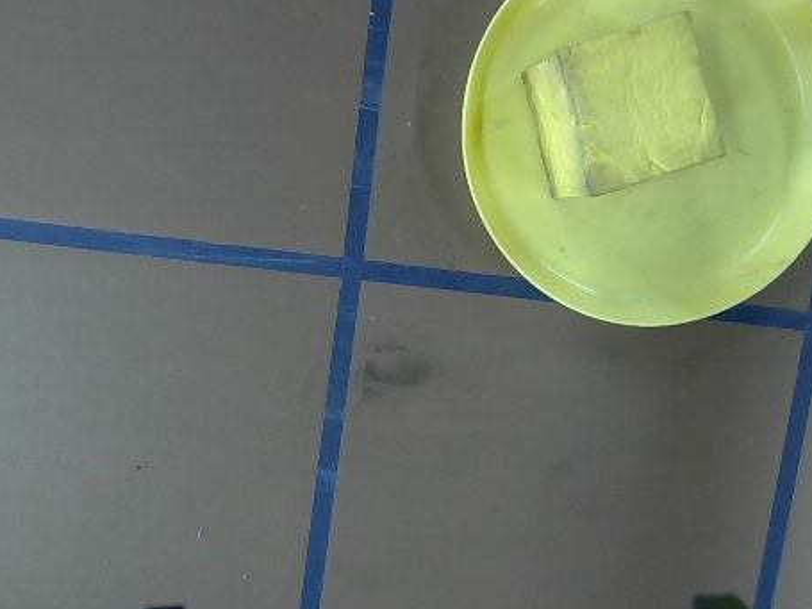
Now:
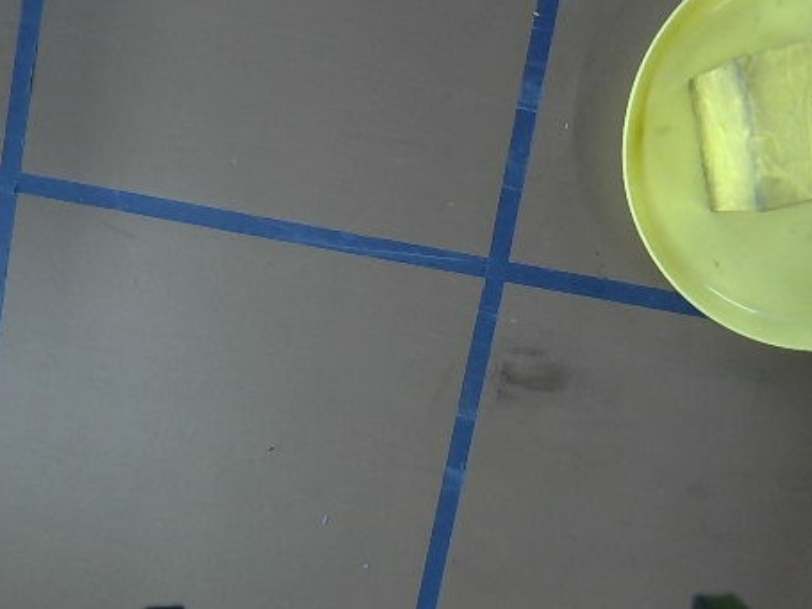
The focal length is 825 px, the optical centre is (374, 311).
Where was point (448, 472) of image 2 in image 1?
[320, 474]
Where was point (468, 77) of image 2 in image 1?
[308, 79]
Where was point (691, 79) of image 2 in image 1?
[523, 71]
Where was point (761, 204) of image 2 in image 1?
[591, 190]
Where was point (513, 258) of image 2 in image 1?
[368, 256]
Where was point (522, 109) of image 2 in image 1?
[364, 109]
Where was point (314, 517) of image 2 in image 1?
[189, 531]
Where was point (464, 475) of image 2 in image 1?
[336, 476]
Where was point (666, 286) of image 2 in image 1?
[514, 274]
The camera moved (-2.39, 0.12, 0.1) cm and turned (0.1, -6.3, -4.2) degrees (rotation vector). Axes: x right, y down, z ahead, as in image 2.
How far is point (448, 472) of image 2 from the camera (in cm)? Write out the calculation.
Same point in image 1: (320, 474)
Lens distortion: small
Corrected for the turn = (320, 474) rotated by (-0.1, 6.3, 4.2) degrees = (399, 474)
Shift in x = 399 − 448 = -49 px
Pixels from centre = 399 − 374 = 25 px
Depth = (focal length × move right − pixels from centre × move ahead) ÷ shift = (825 × (-2.39) − 25 × 0.1) ÷ (-49) = (-1971.75 − 2.5) ÷ (-49) = -1974.25 ÷ (-49) = 40.3 cm
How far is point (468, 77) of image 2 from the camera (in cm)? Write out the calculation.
Same point in image 1: (308, 79)
Lens distortion: small
Corrected for the turn = (308, 79) rotated by (-0.1, 6.3, 4.2) degrees = (416, 80)
Shift in x = 416 − 468 = -52 px
Pixels from centre = 416 − 374 = 42 px
Depth = (focal length × move right − pixels from centre × move ahead) ÷ shift = (825 × (-2.39) − 42 × 0.1) ÷ (-52) = (-1971.75 − 4.2) ÷ (-52) = -1975.95 ÷ (-52) = 38.0 cm
